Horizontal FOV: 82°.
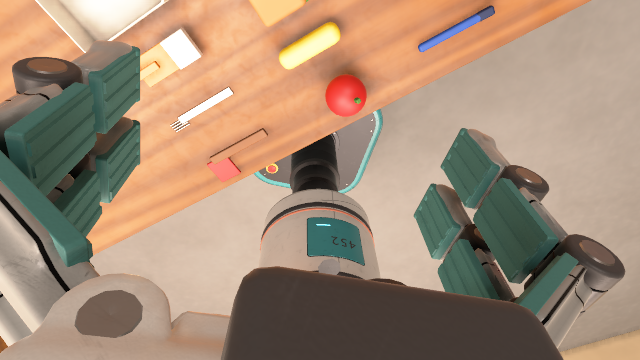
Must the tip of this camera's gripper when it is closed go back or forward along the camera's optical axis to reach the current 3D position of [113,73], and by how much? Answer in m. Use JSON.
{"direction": "back", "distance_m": 0.040}

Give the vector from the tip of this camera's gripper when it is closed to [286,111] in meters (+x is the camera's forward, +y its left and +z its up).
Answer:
(0.544, 0.054, 0.114)

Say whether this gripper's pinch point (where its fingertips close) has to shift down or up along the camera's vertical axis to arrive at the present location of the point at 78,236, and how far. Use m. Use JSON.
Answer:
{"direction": "down", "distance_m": 0.023}

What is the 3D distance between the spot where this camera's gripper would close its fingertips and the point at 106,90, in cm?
6.9

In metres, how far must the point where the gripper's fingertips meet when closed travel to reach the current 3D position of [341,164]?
1.32

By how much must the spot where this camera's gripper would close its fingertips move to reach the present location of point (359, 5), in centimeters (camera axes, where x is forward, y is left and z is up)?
(44.1, -7.1, 26.3)

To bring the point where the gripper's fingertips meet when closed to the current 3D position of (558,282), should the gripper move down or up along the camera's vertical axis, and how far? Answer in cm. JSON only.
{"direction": "down", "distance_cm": 3.7}

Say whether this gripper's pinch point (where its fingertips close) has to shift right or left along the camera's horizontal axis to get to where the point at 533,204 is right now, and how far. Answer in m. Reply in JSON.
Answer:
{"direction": "right", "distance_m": 0.072}

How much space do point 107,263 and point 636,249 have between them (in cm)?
296.1

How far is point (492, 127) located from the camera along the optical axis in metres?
1.62

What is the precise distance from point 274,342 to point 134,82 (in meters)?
0.12

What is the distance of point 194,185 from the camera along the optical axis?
30.88 inches

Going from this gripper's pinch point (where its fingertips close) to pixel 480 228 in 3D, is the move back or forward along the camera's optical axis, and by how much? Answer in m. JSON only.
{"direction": "back", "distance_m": 0.024}

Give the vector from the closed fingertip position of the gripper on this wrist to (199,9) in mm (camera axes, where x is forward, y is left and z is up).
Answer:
(437, 182, 255)

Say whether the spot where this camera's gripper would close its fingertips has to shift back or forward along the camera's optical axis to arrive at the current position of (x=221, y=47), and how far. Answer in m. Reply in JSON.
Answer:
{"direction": "forward", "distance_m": 0.472}

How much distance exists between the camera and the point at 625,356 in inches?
99.38

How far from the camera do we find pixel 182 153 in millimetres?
738

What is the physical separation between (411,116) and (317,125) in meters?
0.96

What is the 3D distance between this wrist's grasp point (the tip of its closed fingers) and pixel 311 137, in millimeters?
582

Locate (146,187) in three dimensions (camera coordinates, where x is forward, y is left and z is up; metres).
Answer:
(0.783, 0.366, -0.016)
